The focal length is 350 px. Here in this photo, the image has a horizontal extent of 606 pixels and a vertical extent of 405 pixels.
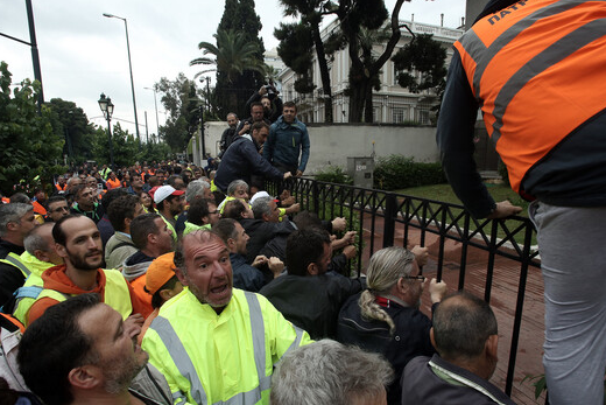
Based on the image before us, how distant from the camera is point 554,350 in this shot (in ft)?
4.47

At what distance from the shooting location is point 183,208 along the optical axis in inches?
226

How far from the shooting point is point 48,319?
55.2 inches

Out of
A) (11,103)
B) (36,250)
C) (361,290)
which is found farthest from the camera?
(11,103)

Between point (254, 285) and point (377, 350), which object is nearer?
point (377, 350)

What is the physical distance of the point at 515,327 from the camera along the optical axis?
1.99m

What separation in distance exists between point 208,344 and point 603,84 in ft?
6.61

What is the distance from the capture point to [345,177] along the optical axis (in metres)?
17.7

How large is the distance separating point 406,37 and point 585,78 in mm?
44173

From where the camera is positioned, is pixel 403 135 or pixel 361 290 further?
pixel 403 135

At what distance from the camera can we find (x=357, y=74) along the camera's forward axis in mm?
23562

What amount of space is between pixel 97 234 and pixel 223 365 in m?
1.67

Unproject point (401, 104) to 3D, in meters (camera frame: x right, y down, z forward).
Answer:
(11.85, -11.79, 42.57)

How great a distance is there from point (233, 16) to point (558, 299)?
1761 inches

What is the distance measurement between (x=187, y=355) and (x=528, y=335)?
3.72 meters

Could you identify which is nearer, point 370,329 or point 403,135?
point 370,329

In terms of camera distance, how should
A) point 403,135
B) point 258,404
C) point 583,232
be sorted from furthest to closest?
point 403,135 → point 258,404 → point 583,232

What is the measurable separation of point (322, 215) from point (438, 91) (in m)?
34.8

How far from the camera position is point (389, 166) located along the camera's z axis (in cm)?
1957

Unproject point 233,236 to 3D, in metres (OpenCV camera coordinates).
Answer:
(-0.65, 0.32, 3.24)

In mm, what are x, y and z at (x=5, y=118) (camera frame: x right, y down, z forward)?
(-5396, -1516, 6252)

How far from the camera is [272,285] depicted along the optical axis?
8.15 feet

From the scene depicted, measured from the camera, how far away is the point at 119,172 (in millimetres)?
20381
